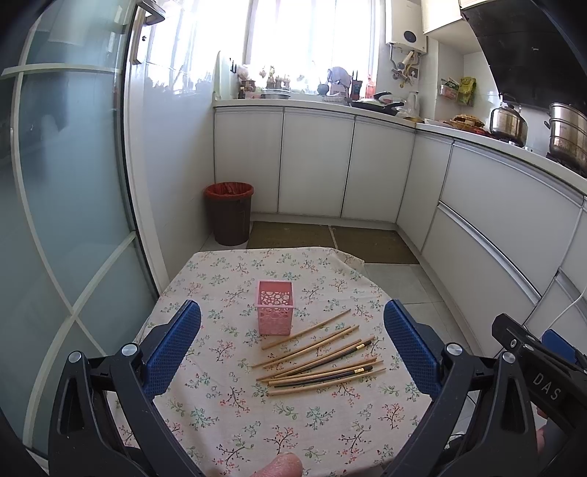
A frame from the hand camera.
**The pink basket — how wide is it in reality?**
7.1 centimeters.

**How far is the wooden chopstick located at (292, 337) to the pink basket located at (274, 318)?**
6.8 centimeters.

